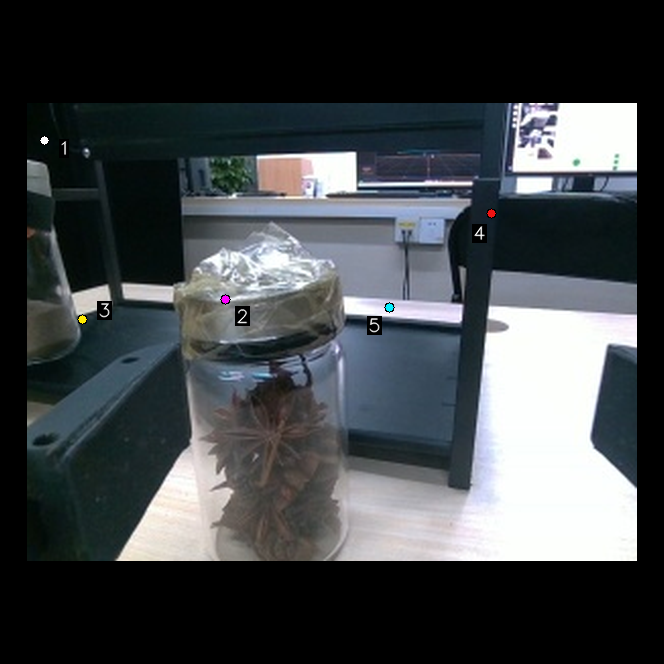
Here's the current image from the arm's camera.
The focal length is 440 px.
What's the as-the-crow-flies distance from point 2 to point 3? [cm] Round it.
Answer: 44
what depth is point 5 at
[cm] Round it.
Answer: 60
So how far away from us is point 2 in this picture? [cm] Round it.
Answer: 14
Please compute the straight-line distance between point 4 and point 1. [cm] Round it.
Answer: 194
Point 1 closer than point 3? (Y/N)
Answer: N
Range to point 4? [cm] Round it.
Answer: 18
